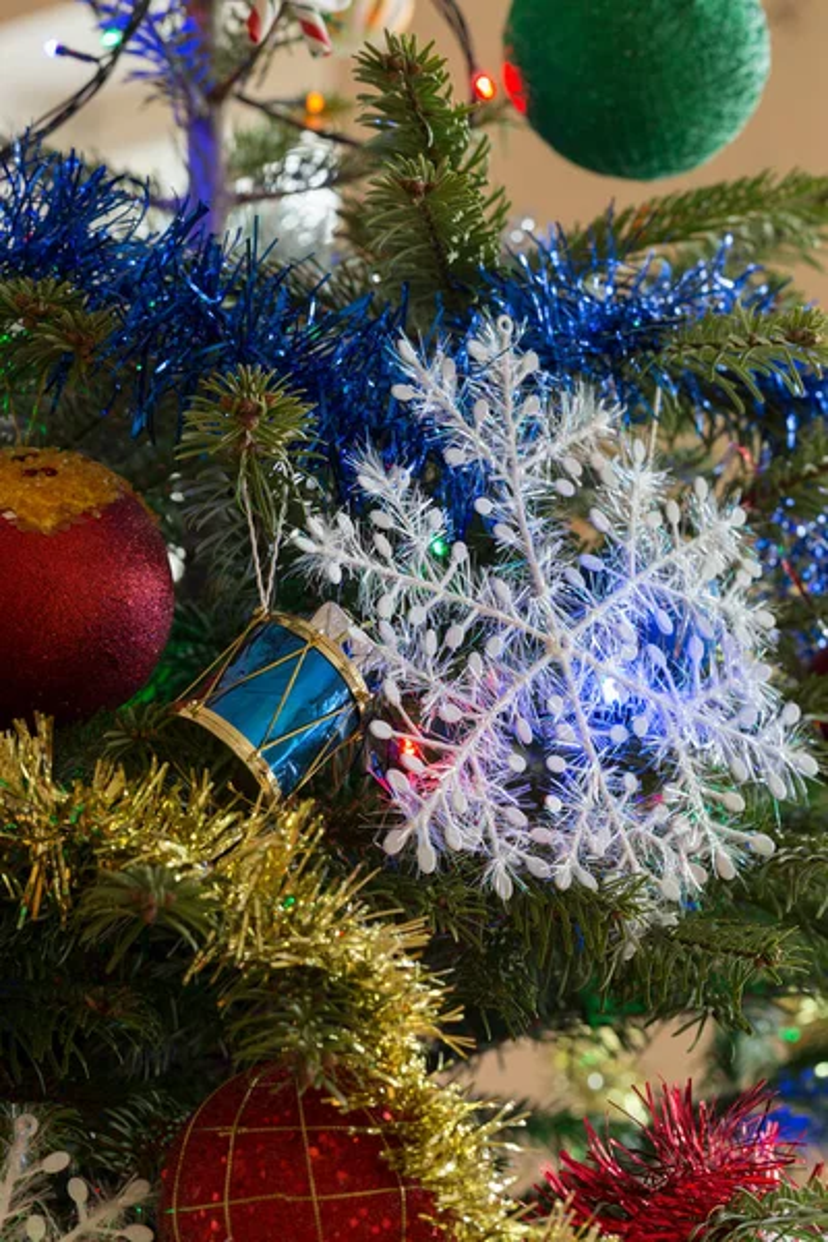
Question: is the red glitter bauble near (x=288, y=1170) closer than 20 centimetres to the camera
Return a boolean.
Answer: False

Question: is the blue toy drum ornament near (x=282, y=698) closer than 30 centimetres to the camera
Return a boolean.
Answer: False

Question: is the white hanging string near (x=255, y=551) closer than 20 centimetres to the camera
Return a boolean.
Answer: False

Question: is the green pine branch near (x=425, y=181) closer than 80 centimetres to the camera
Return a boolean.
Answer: True

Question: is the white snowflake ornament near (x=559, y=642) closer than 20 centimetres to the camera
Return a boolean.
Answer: False

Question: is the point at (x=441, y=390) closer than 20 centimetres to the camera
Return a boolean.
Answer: False

